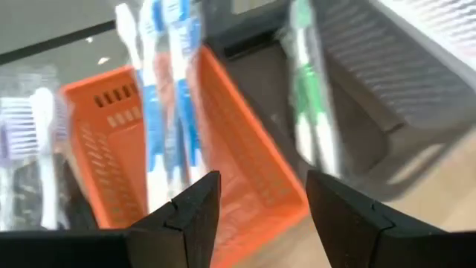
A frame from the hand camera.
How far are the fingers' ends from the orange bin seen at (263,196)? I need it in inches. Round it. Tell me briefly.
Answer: About 4 inches from the orange bin.
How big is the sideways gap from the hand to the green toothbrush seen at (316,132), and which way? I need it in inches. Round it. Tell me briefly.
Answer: Best guess: 2 inches right.
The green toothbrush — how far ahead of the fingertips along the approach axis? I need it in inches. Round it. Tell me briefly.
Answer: About 4 inches along the axis.
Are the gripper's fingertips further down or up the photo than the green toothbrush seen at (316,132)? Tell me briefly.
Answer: In the photo, the gripper's fingertips appear further down.
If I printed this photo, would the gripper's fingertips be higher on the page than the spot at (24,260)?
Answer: Yes.
